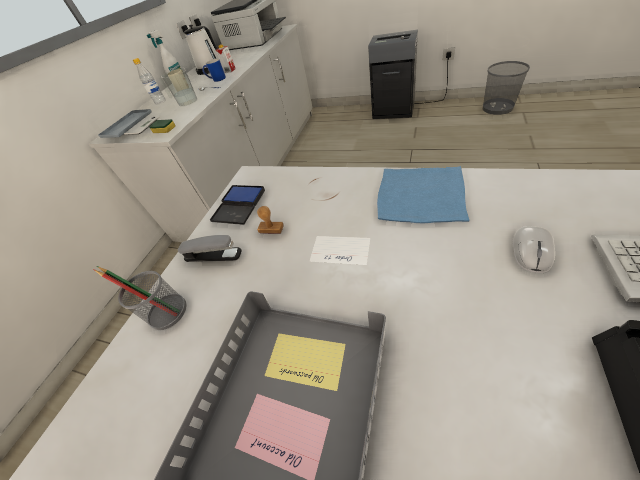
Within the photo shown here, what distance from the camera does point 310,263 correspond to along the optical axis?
2.106 feet

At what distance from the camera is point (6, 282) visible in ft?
3.87

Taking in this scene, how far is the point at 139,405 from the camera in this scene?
0.50 metres

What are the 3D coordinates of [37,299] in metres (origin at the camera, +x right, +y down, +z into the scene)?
(-1.248, 0.263, 1.282)

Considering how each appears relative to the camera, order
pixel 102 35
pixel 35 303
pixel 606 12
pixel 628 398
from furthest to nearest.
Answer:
pixel 606 12
pixel 102 35
pixel 35 303
pixel 628 398

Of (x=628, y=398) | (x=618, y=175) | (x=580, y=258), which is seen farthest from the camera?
(x=618, y=175)

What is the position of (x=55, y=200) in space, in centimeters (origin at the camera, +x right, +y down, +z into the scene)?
(-119.6, -17.9, 131.1)

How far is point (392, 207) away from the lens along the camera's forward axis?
27.73 inches

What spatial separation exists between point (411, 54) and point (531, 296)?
2146 millimetres

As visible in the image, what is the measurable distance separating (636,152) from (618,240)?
1.82m

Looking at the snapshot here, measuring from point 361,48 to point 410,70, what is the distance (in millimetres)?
538

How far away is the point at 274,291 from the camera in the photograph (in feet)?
2.00

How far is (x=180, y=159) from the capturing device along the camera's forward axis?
52.29 inches

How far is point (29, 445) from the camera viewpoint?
1.23m

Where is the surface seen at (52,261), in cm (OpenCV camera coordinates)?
(-121.9, 9.8, 132.2)

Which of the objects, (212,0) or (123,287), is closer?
(123,287)

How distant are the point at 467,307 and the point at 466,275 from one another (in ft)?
0.23

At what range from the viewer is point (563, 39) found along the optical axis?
2032 mm

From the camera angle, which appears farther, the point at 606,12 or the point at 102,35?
the point at 606,12

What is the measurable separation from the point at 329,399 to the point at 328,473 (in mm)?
90

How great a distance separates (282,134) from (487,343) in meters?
2.09

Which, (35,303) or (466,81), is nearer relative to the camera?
(35,303)

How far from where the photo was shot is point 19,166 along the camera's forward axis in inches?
46.65
